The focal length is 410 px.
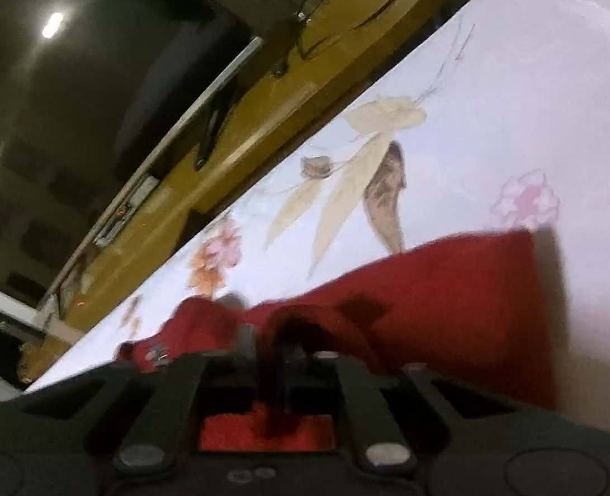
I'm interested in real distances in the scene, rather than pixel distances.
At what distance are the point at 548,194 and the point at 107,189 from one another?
3.036 feet

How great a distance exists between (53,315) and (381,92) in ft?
4.446

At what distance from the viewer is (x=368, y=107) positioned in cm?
24.2

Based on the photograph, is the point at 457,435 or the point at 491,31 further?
the point at 491,31

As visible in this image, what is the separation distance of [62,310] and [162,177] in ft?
1.961

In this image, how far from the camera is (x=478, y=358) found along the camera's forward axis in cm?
11.4

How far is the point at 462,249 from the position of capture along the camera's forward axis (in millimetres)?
133

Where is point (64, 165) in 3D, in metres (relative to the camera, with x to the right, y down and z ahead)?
(-0.526, -0.180, 0.814)

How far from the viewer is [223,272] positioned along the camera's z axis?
27.1cm

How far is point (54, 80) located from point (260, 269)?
27.57 inches

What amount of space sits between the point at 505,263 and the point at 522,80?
0.303ft

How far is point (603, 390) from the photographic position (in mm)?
89

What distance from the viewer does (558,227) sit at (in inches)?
4.77

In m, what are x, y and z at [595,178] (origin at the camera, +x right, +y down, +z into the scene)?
(0.098, -0.022, 0.117)

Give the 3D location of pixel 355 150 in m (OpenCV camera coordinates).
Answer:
(0.028, -0.054, 0.229)

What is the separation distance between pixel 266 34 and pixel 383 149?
629 millimetres

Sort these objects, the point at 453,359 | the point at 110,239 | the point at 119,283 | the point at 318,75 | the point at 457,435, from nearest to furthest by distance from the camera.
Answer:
the point at 457,435, the point at 453,359, the point at 318,75, the point at 119,283, the point at 110,239

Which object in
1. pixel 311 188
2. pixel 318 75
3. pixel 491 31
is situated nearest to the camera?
pixel 491 31

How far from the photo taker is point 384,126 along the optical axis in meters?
0.220

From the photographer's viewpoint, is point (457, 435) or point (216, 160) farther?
point (216, 160)

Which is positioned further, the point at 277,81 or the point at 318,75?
the point at 277,81

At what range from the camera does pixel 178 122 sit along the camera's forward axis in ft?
2.532

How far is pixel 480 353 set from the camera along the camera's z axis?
11.5cm
